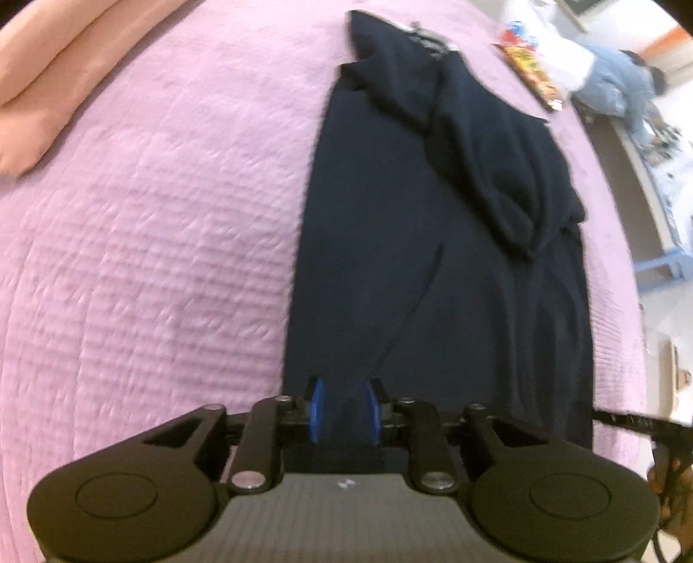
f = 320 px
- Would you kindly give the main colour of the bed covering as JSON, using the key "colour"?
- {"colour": "pink"}
- Is the garment at (433, 260) more than 140 mm from where the picture was taken? Yes or no?
- yes
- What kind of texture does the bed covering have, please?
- A quilted, grid-like texture
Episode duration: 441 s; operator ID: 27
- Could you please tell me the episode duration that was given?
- 441 s
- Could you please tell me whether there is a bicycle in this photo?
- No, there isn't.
- How much deeper does point (439, 245) sit in the image than point (281, 161)? Answer in millimeters.
- 66 mm
